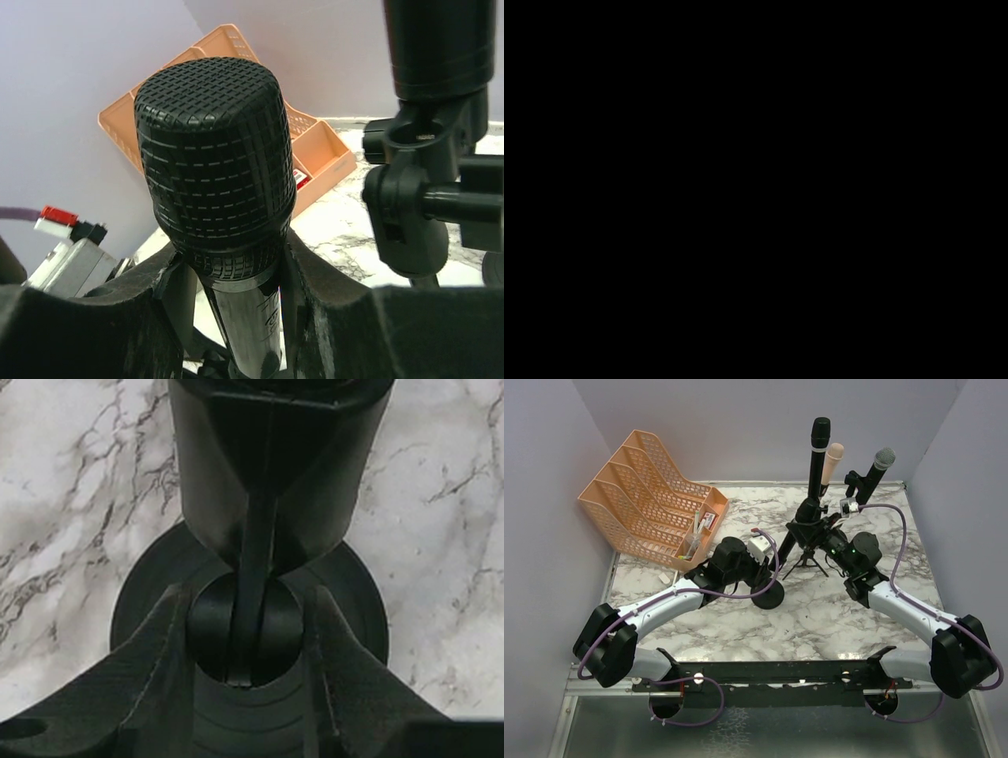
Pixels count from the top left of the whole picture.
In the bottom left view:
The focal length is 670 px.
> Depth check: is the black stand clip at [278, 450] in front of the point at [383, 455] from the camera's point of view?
Yes.
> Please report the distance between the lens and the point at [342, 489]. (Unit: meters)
0.127
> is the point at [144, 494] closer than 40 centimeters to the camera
Yes.
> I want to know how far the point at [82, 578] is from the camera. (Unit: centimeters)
28.5
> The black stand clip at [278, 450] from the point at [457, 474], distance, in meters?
0.208
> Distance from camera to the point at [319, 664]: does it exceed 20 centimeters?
No.
